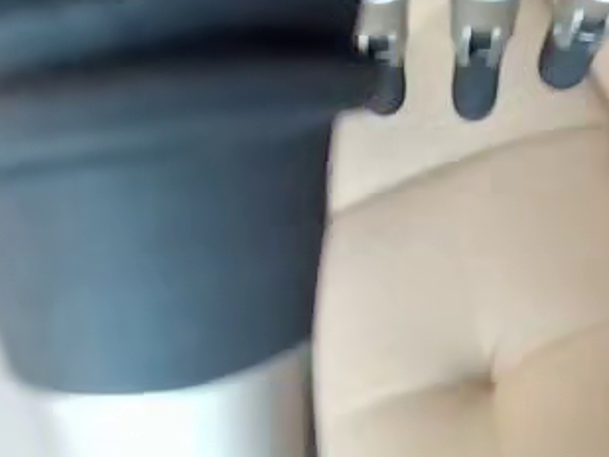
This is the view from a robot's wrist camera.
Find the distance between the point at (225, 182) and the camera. 0.063 metres.
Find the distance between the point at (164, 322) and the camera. 0.074 metres.
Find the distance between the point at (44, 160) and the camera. 0.062 metres.
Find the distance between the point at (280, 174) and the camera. 0.065 metres.
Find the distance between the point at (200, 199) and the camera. 0.064 metres.
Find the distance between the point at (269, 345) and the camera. 0.078 metres.
